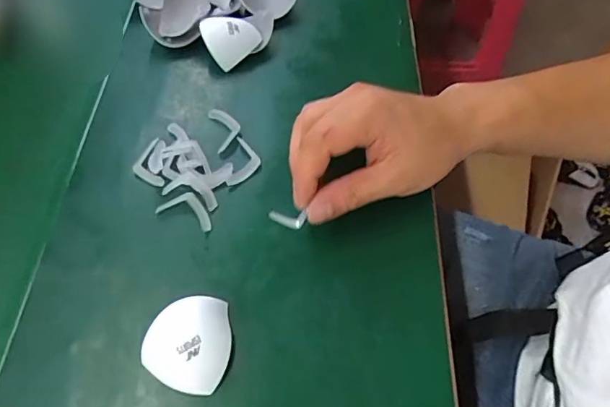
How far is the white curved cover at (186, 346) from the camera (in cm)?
31.3
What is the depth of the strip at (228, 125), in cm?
42.3
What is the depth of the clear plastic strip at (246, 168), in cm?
39.8
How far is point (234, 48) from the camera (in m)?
0.45
